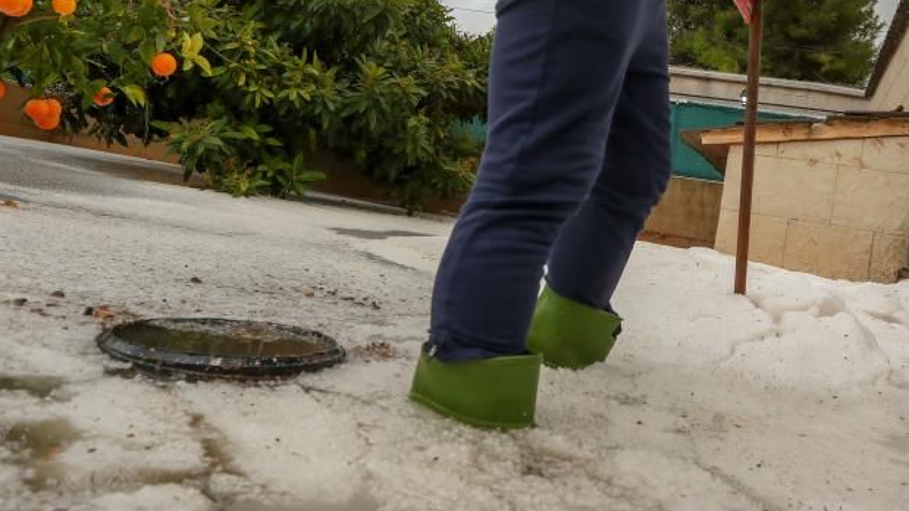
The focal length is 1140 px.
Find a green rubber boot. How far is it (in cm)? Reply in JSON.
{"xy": [480, 389], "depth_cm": 195.6}
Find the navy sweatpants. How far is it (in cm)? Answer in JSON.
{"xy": [561, 109], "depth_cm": 200.0}
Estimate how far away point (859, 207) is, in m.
5.883
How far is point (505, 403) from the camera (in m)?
1.974
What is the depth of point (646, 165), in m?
2.449
